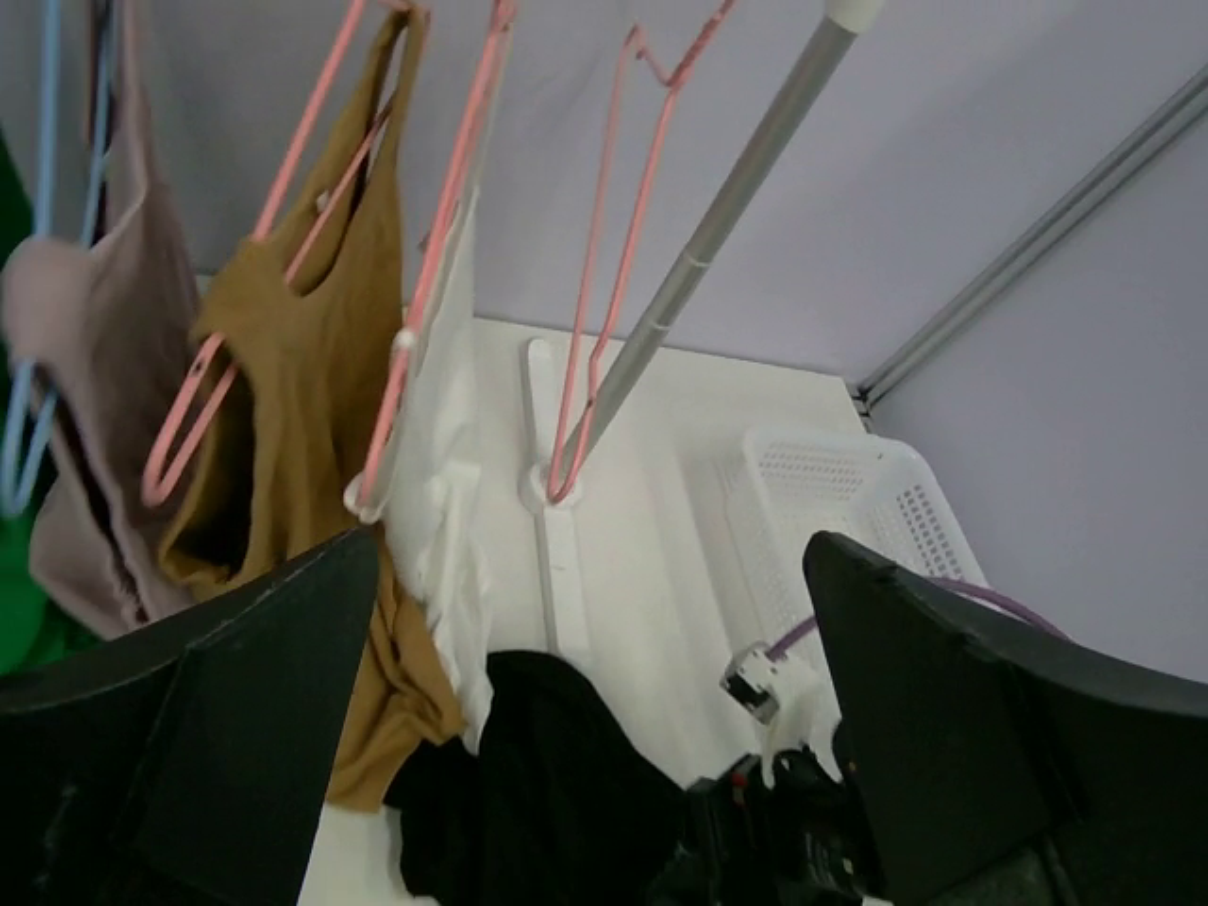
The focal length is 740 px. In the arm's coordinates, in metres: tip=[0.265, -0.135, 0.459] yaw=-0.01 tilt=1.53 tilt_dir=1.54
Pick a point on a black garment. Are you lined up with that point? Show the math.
Black garment: pixel (559, 816)
Where the gripper would land if lowered straight down: (316, 872)
Error right in the image ~ 0.152 m
Error up in the image ~ 0.041 m
Image right, in the arm's axes = (cos(yaw), sin(yaw)) = (cos(-0.01), sin(-0.01)) = (1.000, -0.010)
Image up, in the arm's axes = (-sin(yaw), cos(yaw)) = (0.010, 1.000)
Move = error right * image right + error up * image up = 0.152 * (1.000, -0.010) + 0.041 * (0.010, 1.000) = (0.152, 0.039) m
Target = tip + move = (0.265, -0.135) + (0.152, 0.039) = (0.417, -0.096) m
Distance to move = sqrt(0.152**2 + 0.039**2) = 0.157 m
Lined up (within 0.02 m)? 0.157 >= 0.02, so no
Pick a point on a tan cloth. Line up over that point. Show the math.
Tan cloth: pixel (287, 438)
Where the gripper would land if lowered straight down: (316, 872)
Error right in the image ~ -0.081 m
Error up in the image ~ 0.154 m
Image right, in the arm's axes = (cos(yaw), sin(yaw)) = (cos(-0.01), sin(-0.01)) = (1.000, -0.010)
Image up, in the arm's axes = (-sin(yaw), cos(yaw)) = (0.010, 1.000)
Move = error right * image right + error up * image up = -0.081 * (1.000, -0.010) + 0.154 * (0.010, 1.000) = (-0.079, 0.155) m
Target = tip + move = (0.265, -0.135) + (-0.079, 0.155) = (0.186, 0.020) m
Distance to move = sqrt((-0.079)**2 + 0.155**2) = 0.174 m
Lined up already (within 0.02 m)? 0.174 >= 0.02, so no
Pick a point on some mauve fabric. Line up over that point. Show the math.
Mauve fabric: pixel (102, 312)
Where the gripper would land if lowered straight down: (316, 872)
Error right in the image ~ -0.151 m
Error up in the image ~ 0.137 m
Image right, in the arm's axes = (cos(yaw), sin(yaw)) = (cos(-0.01), sin(-0.01)) = (1.000, -0.010)
Image up, in the arm's axes = (-sin(yaw), cos(yaw)) = (0.010, 1.000)
Move = error right * image right + error up * image up = -0.151 * (1.000, -0.010) + 0.137 * (0.010, 1.000) = (-0.150, 0.139) m
Target = tip + move = (0.265, -0.135) + (-0.150, 0.139) = (0.115, 0.004) m
Distance to move = sqrt((-0.150)**2 + 0.139**2) = 0.205 m
Lined up already (within 0.02 m)? 0.205 >= 0.02, so no
